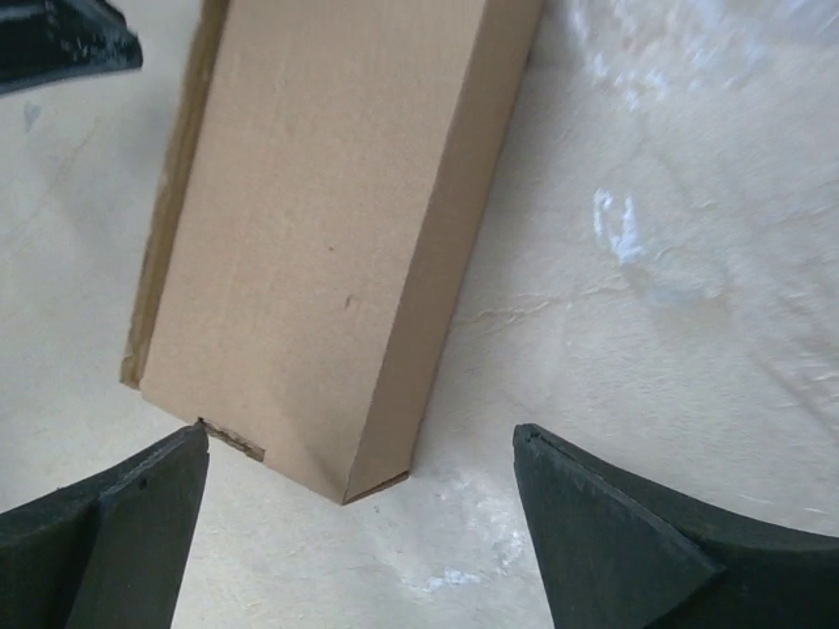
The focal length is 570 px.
depth of the box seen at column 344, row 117
=> 0.169 m
